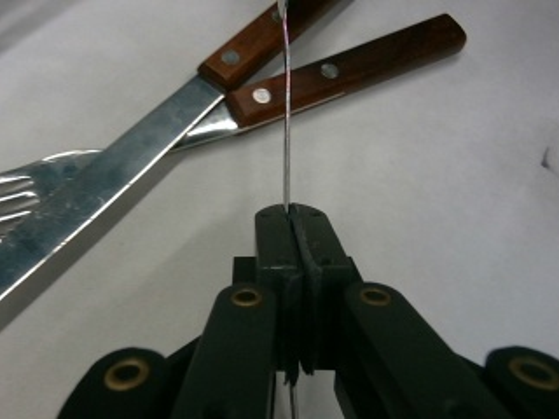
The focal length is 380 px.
Prompt: depth of the surface at (x=362, y=259)
Measure in centimetres. Tell me briefly.
Response: 12.1 cm or so.

Prompt: Tell me the distance from the camera to the knife at (x=103, y=187). Measure in centimetres. Tell me briefly.
Response: 10.7 cm or so.

Prompt: Which one is closer up, the surface at (x=48, y=217) or the surface at (x=23, y=25)? Tell me briefly.
Response: It's the surface at (x=48, y=217).

Prompt: camera to the surface at (x=107, y=151) distance pls
Measure in centimetres. Tell me briefly.
Response: Approximately 11.1 cm.

Prompt: the depth at the surface at (x=48, y=271), in centimetres? Tell me briefly.
Response: 10.4 cm or so.

